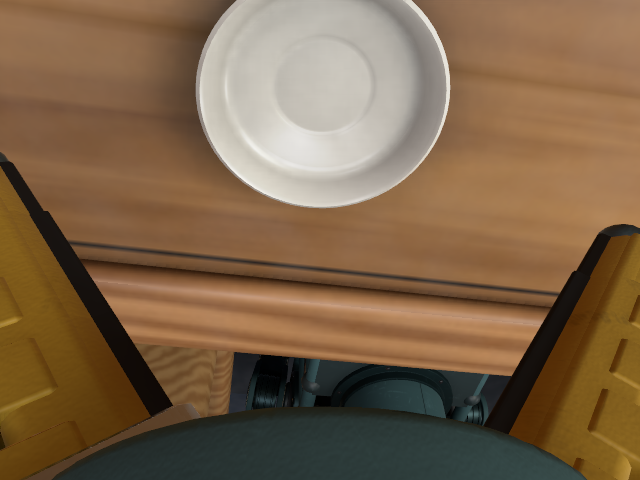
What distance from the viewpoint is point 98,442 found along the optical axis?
0.06 metres

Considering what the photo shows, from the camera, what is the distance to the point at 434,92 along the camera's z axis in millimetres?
247

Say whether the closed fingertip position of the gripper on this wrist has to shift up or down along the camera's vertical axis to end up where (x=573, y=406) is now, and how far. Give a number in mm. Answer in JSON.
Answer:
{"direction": "down", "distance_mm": 20}

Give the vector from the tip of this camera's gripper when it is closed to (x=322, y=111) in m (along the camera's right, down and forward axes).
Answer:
(0.003, -0.062, 0.148)

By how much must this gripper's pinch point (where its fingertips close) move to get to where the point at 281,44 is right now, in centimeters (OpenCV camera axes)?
(-1.5, -8.7, 12.6)

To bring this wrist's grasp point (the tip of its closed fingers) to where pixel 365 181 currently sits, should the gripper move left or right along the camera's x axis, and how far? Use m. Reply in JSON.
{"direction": "right", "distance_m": 0.024}

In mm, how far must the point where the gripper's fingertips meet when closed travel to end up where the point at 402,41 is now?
156

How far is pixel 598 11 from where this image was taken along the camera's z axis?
24.7 centimetres

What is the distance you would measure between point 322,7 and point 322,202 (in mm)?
89

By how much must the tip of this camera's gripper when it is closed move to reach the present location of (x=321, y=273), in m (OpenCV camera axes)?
(0.003, 0.019, 0.220)

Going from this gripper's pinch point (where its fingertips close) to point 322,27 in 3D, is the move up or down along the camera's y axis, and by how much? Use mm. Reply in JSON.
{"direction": "up", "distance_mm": 93}

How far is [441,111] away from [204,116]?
4.10 inches

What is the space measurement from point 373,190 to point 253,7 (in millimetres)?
99

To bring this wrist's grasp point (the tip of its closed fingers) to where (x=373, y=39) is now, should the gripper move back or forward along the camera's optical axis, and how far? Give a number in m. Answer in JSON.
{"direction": "forward", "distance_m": 0.125}

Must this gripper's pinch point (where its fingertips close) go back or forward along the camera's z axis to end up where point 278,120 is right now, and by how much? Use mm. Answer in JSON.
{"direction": "forward", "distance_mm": 149}

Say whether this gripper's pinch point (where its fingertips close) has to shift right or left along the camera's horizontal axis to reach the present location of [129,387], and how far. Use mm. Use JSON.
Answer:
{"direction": "left", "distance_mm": 21}

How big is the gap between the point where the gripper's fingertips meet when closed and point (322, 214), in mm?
194

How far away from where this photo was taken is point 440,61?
233mm

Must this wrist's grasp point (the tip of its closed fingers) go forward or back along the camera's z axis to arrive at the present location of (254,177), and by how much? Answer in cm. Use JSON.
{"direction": "forward", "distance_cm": 15.1}

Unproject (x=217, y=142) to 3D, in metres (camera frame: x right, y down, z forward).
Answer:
(-0.047, -0.044, 0.255)
